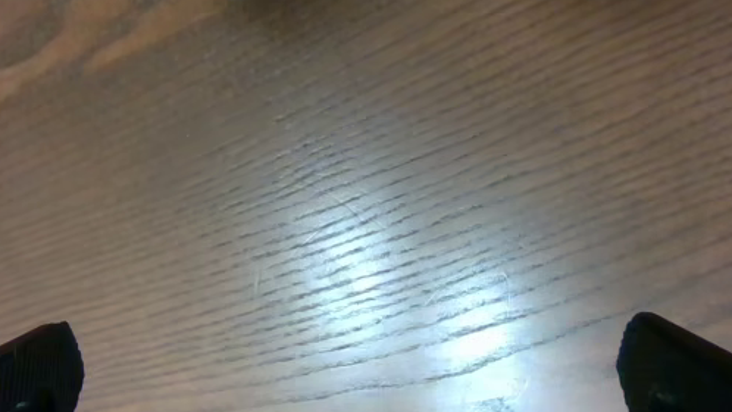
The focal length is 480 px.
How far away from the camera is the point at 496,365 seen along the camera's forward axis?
0.198m

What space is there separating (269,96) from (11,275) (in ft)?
0.520

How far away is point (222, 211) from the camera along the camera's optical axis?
0.188 m

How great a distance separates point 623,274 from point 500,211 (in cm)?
5.0

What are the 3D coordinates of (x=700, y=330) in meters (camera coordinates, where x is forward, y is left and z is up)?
(0.177, -0.123, -0.045)

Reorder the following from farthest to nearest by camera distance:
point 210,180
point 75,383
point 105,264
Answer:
point 105,264
point 210,180
point 75,383

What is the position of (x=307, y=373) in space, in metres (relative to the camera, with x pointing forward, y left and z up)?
(0.215, 0.026, -0.074)

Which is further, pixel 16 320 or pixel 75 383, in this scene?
pixel 16 320

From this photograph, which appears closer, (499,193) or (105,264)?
(499,193)

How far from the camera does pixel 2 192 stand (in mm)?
202

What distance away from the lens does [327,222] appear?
0.601 feet

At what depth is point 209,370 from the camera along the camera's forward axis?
22.4 centimetres

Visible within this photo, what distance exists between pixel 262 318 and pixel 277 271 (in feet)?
0.084

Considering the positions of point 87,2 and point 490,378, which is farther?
point 490,378

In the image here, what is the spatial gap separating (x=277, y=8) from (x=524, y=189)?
104 mm

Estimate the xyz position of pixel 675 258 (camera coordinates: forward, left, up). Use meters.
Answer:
(0.167, -0.108, -0.018)

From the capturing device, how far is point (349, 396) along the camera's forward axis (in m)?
0.217

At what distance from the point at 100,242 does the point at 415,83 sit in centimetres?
15.0

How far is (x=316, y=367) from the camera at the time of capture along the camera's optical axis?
0.697ft

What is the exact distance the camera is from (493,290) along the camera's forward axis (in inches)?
7.23

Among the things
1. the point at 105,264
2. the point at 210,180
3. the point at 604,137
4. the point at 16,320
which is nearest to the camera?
the point at 604,137

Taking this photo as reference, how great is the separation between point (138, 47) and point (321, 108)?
0.069 meters

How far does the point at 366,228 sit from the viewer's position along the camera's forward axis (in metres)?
0.181
